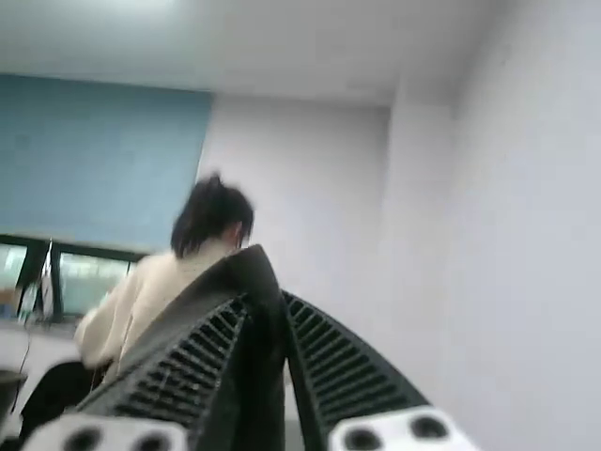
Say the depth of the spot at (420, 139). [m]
Estimated at 1.792 metres.

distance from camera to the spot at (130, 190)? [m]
2.101 metres.

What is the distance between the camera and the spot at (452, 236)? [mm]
Depth: 1635 millimetres.

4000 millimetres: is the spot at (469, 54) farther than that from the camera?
no

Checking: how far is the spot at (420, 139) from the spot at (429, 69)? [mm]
About 305 millimetres apart.

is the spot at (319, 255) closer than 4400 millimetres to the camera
yes

